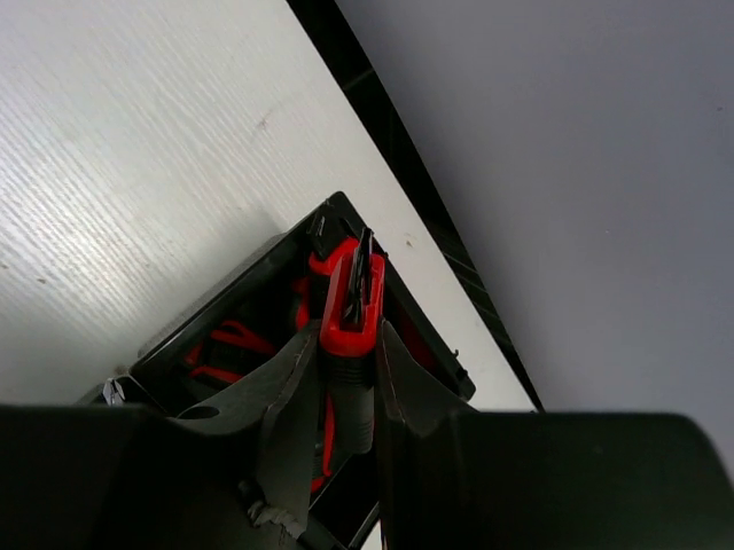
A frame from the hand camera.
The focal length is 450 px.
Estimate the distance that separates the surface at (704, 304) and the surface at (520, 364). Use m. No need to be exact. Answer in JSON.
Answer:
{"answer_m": 0.19}
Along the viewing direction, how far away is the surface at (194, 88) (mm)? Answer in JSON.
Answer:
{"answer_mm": 252}
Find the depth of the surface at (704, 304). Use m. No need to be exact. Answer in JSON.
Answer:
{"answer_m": 0.27}
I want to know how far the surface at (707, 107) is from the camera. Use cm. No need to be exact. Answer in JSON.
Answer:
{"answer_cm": 21}
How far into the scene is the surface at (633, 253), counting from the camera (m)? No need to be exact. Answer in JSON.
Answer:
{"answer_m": 0.29}
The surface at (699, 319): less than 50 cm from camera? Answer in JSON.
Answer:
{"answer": true}
